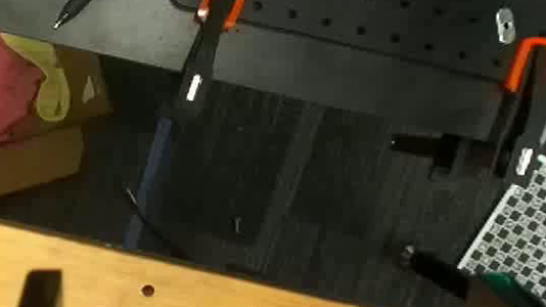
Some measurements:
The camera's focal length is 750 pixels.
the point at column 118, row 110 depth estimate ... 141cm.
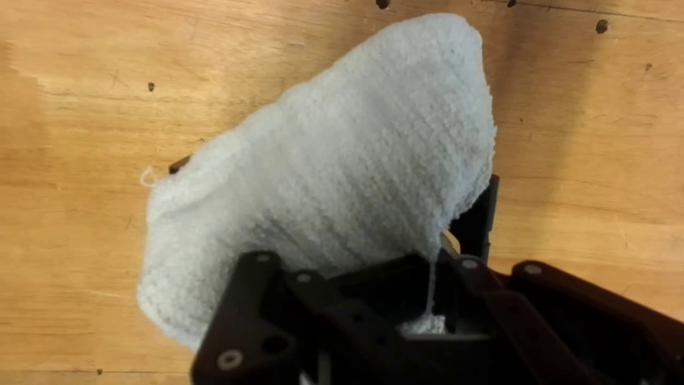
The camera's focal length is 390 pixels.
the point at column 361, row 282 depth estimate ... 12cm.
